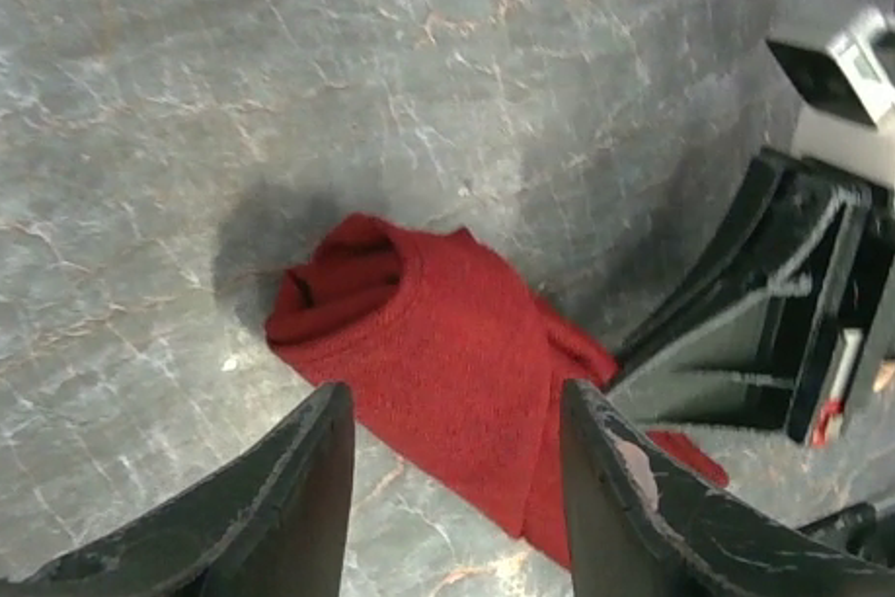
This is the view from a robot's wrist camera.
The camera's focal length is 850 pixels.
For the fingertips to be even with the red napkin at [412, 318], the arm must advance 86 millimetres.
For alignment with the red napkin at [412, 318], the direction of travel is left.
